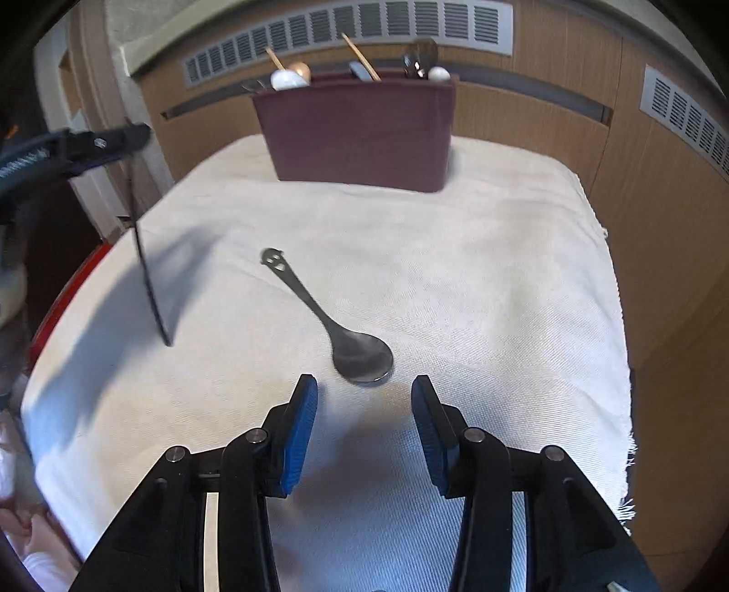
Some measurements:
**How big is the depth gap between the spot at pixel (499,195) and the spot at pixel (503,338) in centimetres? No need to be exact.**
8 centimeters

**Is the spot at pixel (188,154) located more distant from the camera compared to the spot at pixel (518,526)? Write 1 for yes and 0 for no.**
1

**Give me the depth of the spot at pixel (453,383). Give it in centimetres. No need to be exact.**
13 centimeters

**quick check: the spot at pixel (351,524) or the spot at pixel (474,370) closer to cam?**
the spot at pixel (351,524)

